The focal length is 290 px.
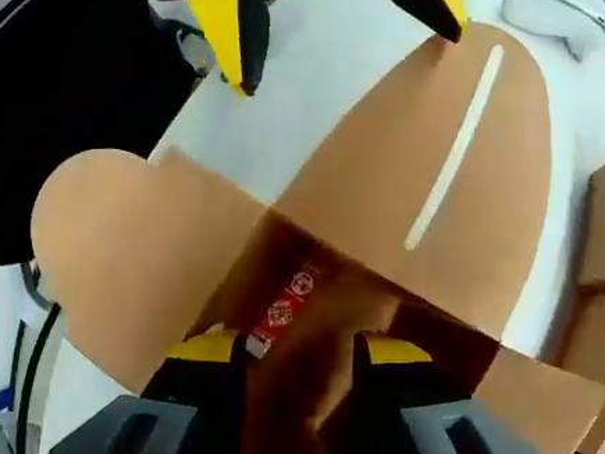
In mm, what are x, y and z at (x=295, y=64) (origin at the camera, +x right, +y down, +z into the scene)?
(-6, -134, 217)

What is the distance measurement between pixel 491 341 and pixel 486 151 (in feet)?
0.217

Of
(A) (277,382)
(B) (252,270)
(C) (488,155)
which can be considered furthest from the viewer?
(A) (277,382)

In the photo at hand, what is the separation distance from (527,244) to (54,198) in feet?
0.595

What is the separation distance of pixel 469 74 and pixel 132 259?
0.455ft

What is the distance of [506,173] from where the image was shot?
0.258 feet

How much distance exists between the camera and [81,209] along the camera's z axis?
0.093 metres

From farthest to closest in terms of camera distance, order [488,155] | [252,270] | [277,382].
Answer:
1. [277,382]
2. [252,270]
3. [488,155]

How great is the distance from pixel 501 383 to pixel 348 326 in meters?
0.098

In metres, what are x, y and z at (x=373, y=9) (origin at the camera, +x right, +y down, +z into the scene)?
(0.071, -0.209, 0.221)

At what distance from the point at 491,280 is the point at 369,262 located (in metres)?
0.043

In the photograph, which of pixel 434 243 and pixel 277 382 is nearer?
pixel 434 243

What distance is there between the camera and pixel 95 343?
91mm

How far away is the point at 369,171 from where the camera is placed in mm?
92

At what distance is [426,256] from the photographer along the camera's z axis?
0.289ft

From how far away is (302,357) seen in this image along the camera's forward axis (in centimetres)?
16.1

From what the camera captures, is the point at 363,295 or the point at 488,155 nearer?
the point at 488,155

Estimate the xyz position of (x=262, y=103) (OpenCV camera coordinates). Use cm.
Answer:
(-3.2, -9.5, 21.3)

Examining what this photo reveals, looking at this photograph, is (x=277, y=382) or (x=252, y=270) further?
(x=277, y=382)

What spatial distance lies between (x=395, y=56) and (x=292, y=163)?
0.421 feet

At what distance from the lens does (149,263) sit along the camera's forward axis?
0.097 metres

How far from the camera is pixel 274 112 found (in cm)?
20.8

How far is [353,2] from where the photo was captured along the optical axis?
228mm
